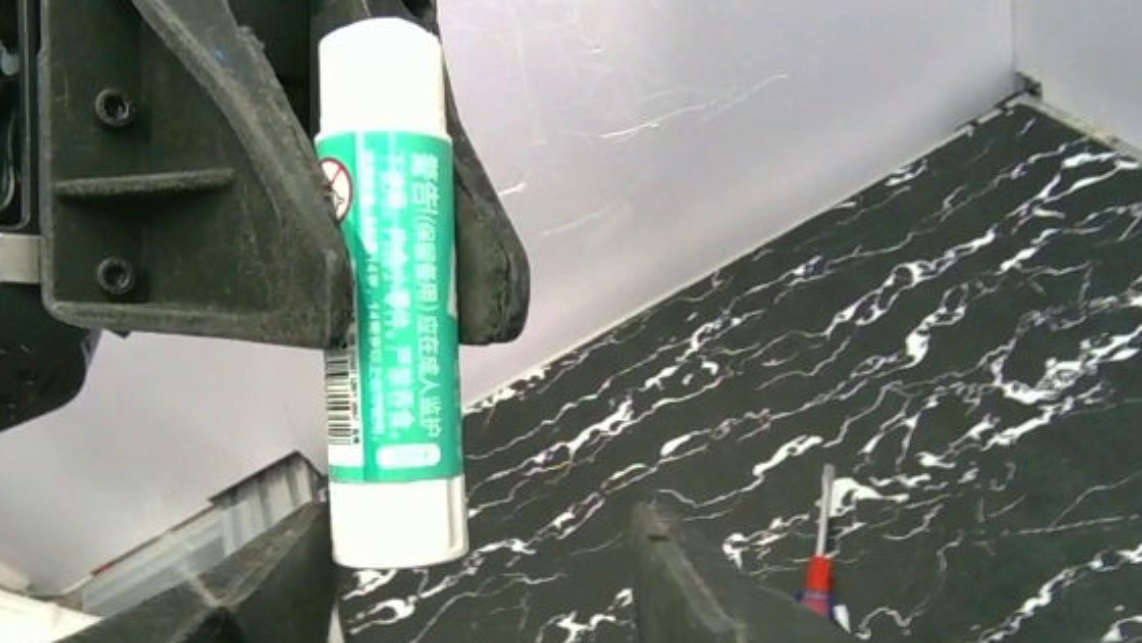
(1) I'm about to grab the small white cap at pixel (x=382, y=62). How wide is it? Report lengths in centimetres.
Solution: It's about 1.7 cm across.
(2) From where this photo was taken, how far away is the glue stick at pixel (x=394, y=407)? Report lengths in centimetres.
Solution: The camera is 11.8 cm from the glue stick at pixel (x=394, y=407).
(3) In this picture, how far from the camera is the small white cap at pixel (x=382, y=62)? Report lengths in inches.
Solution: About 4.7 in from the camera.
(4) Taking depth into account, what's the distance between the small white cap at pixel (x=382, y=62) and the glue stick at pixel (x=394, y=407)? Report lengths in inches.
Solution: roughly 1.9 in
